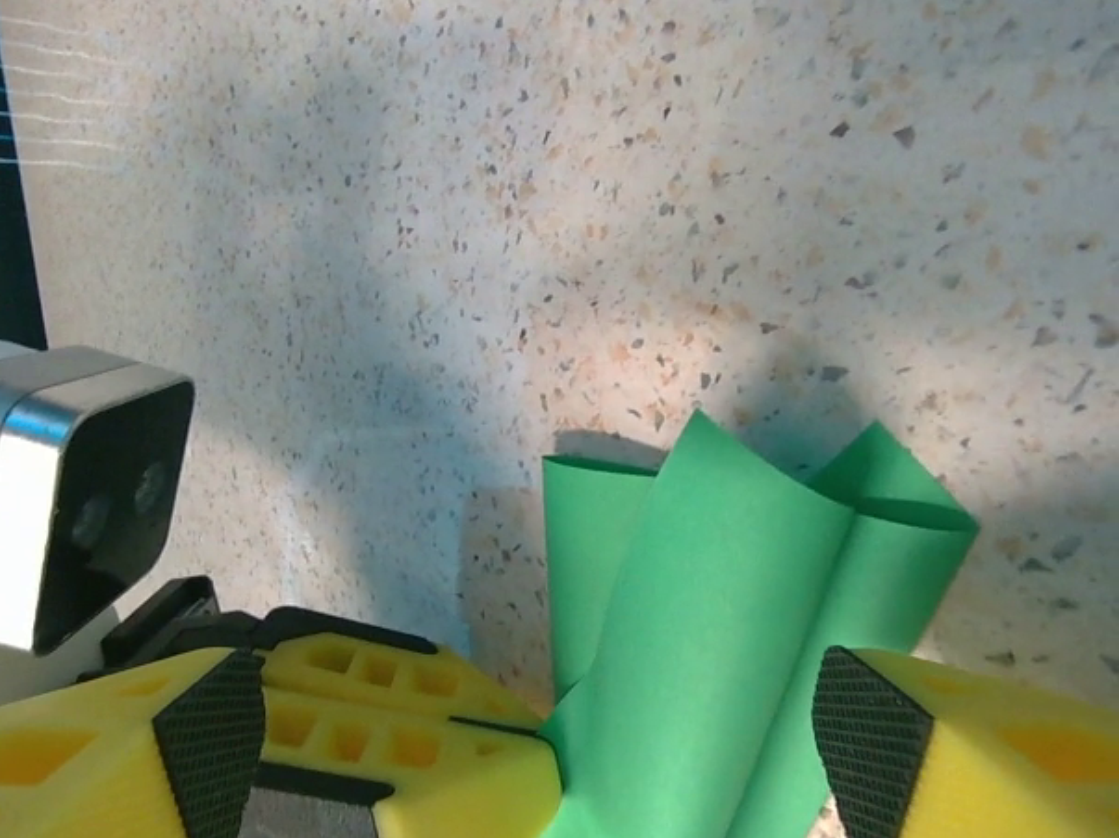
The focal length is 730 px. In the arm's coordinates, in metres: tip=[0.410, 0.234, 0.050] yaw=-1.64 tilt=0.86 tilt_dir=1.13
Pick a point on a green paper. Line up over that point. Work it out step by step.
Green paper: pixel (704, 579)
Going straight down, the gripper lands at: (661, 622)
Error right in the image ≈ 0.007 m
Error up in the image ≈ 0.009 m
Image right, in the arm's axes = (cos(yaw), sin(yaw)) = (cos(-1.64), sin(-1.64)) = (-0.069, -0.998)
Image up, in the arm's axes = (-sin(yaw), cos(yaw)) = (0.998, -0.069)
Move = error right × image right + error up × image up = 0.007 × (-0.069, -0.998) + 0.009 × (0.998, -0.069) = (0.008, -0.008) m
Target = tip + move = (0.410, 0.234) + (0.008, -0.008) = (0.418, 0.226) m
Distance to move = √(0.008² + (-0.008)²) = 0.011 m
Lined up before the move (within 0.02 m)? 0.011 < 0.02, so yes
